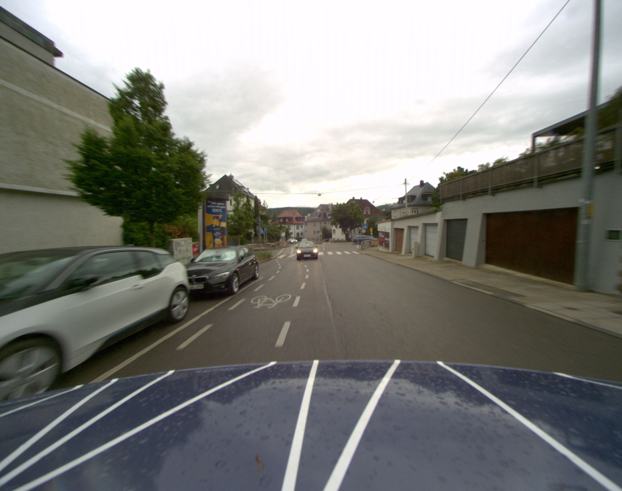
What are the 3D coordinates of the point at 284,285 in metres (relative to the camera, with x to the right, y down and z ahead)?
(-0.96, 1.47, 9.05)

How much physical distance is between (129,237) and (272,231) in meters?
31.5

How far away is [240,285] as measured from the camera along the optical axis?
25.8 feet

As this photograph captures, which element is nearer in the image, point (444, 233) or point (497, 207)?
point (497, 207)

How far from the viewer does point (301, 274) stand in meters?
11.6

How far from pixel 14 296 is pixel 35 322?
1763 mm

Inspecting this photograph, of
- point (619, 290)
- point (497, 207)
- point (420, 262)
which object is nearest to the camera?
point (619, 290)

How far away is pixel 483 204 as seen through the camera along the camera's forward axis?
33.9 ft

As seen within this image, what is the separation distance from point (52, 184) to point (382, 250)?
86.7ft

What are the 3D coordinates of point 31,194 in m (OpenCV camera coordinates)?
(-8.54, -1.56, 7.58)

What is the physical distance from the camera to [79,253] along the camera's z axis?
30.5 feet

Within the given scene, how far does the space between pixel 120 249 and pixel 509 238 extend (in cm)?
1642

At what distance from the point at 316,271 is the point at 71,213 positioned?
32.5 feet

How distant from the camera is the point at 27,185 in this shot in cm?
748

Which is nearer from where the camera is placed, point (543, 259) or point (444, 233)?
point (543, 259)

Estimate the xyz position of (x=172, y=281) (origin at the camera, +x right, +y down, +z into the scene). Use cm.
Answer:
(-275, 71, 489)

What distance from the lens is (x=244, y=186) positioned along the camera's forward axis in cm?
5153

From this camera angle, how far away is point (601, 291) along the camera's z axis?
571 centimetres

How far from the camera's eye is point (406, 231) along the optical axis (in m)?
20.1

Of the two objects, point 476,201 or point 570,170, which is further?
point 476,201

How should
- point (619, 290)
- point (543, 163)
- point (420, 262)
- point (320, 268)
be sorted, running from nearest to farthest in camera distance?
1. point (619, 290)
2. point (543, 163)
3. point (320, 268)
4. point (420, 262)

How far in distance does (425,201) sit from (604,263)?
53426 millimetres

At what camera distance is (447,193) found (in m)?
13.2
